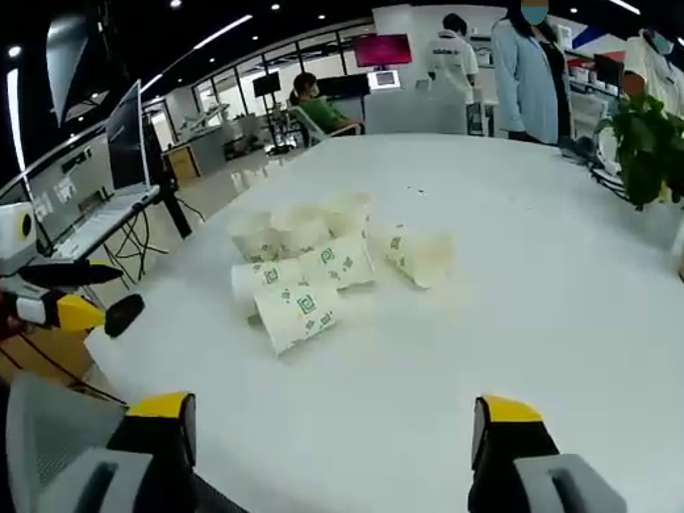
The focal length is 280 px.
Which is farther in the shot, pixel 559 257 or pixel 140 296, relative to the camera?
pixel 140 296

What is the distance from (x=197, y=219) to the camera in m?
2.748

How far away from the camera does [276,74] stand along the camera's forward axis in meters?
3.362

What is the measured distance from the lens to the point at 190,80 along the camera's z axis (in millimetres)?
4445

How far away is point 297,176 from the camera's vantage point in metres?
0.800

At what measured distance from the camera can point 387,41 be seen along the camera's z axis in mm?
2217

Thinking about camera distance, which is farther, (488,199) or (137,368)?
(488,199)

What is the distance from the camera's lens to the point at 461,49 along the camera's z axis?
5.303 ft

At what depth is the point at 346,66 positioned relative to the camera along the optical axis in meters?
4.256

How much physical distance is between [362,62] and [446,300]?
2.914 m

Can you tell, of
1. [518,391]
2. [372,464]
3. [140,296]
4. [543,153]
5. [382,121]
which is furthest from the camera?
[382,121]

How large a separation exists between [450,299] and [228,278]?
344mm

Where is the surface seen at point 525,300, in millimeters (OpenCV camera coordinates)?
(231, 54, 288)

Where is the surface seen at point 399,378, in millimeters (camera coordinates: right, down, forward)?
(57, 119, 249)

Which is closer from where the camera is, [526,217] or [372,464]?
[372,464]

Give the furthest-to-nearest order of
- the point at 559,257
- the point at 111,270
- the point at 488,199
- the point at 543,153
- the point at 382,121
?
the point at 382,121 → the point at 543,153 → the point at 488,199 → the point at 559,257 → the point at 111,270

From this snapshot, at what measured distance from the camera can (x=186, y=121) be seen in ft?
13.361

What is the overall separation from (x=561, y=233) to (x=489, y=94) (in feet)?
8.702

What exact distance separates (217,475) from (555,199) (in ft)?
2.444

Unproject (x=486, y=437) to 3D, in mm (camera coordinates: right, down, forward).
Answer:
(49, 60, 69)

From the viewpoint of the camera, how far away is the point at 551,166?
63.5cm

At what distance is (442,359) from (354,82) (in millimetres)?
4883

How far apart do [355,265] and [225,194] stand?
327.5cm
